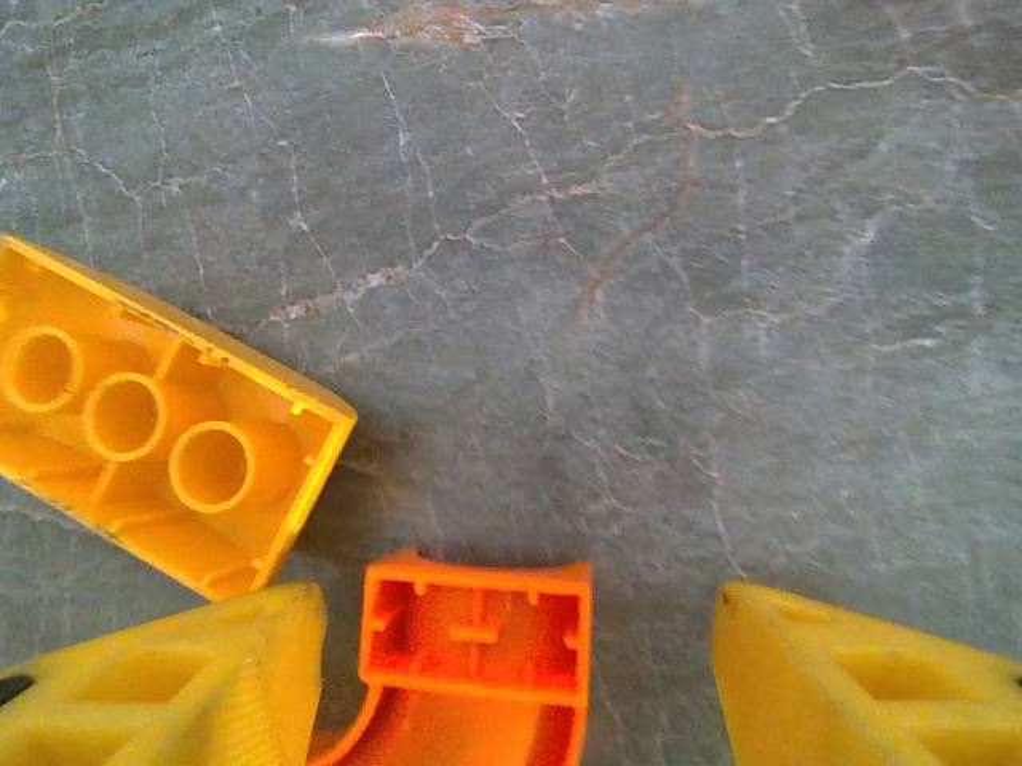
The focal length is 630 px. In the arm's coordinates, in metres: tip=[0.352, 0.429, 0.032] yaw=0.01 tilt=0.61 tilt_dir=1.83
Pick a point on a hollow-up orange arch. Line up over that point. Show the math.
Hollow-up orange arch: at (476, 632)
Spot straight below the gripper: (520, 612)
Gap right in the picture ≈ -0.005 m
Gap up in the picture ≈ -0.001 m
Picture right, in the arm's axes = (cos(yaw), sin(yaw)) = (cos(0.01), sin(0.01)) = (1.000, 0.010)
Picture up, in the arm's axes = (-sin(yaw), cos(yaw)) = (-0.010, 1.000)
Move = gap right * picture right + gap up * picture up = -0.005 * (1.000, 0.010) + (-0.001) * (-0.010, 1.000) = (-0.005, -0.001) m
Target = tip + move = (0.352, 0.429) + (-0.005, -0.001) = (0.347, 0.428) m
Length of the move = sqrt((-0.005)^2 + (-0.001)^2) = 0.005 m
Lined up before the move (within 0.02 m)? 0.005 < 0.02, so yes
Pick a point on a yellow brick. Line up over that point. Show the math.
Yellow brick: at (144, 461)
Spot straight below the gripper: (520, 612)
Gap right in the picture ≈ -0.057 m
Gap up in the picture ≈ 0.023 m
Picture right, in the arm's axes = (cos(yaw), sin(yaw)) = (cos(0.01), sin(0.01)) = (1.000, 0.010)
Picture up, in the arm's axes = (-sin(yaw), cos(yaw)) = (-0.010, 1.000)
Move = gap right * picture right + gap up * picture up = -0.057 * (1.000, 0.010) + 0.023 * (-0.010, 1.000) = (-0.057, 0.022) m
Target = tip + move = (0.352, 0.429) + (-0.057, 0.022) = (0.295, 0.451) m
Length of the move = sqrt((-0.057)^2 + 0.022^2) = 0.061 m
Lined up before the move (within 0.02 m)? 0.061 >= 0.02, so no
